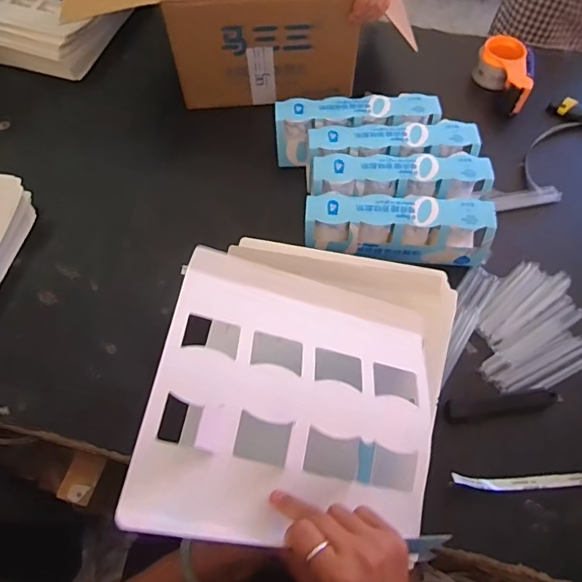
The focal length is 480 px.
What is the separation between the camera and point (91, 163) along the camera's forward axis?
863 millimetres

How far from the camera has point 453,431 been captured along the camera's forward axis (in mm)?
624

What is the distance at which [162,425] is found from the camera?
0.388 metres

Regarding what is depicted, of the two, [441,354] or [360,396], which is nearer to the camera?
[360,396]

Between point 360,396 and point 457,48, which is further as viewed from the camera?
point 457,48

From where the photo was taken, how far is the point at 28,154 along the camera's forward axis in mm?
886

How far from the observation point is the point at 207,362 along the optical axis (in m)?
0.425

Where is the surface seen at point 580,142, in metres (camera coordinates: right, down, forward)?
(0.526, -0.270, 0.861)

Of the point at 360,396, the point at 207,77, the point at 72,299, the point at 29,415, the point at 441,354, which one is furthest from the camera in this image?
the point at 207,77

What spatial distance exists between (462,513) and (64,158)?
2.823ft

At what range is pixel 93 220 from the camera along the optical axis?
2.643 feet

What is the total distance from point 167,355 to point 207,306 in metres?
0.067

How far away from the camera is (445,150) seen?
74.4 centimetres

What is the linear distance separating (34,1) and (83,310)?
69.7 centimetres

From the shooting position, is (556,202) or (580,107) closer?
(556,202)

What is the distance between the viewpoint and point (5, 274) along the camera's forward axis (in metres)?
0.755

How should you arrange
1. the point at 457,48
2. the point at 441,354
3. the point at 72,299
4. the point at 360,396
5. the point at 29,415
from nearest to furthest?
the point at 360,396 < the point at 441,354 < the point at 29,415 < the point at 72,299 < the point at 457,48

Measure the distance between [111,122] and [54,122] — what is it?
0.378 ft

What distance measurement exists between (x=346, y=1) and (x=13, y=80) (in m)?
0.668

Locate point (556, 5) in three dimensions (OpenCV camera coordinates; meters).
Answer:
(0.687, -0.739, 1.231)

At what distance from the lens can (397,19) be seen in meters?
0.842

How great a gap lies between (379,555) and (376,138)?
0.594 metres

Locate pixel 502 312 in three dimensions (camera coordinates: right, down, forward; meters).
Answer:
(0.312, 0.032, 0.695)
